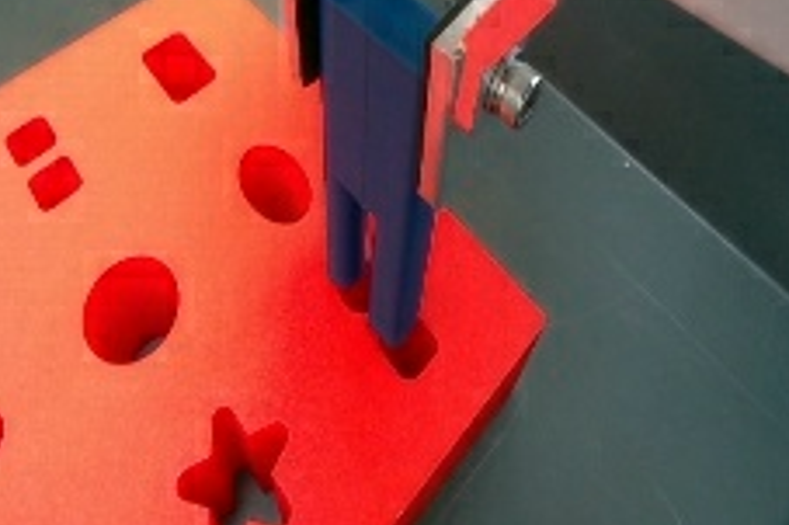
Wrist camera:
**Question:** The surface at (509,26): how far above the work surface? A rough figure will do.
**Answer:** About 165mm.

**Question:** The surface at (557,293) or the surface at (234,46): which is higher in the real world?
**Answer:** The surface at (234,46).

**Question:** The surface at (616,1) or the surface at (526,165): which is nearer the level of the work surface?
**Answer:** The surface at (526,165).

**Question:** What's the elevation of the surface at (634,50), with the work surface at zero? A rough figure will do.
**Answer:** About 41mm.

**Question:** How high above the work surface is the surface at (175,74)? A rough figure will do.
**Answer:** About 33mm.

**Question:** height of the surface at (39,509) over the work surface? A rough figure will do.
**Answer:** About 49mm.

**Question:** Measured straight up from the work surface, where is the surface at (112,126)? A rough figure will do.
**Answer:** About 49mm.

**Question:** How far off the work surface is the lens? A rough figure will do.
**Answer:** About 229mm.

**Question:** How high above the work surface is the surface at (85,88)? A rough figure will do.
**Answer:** About 49mm.

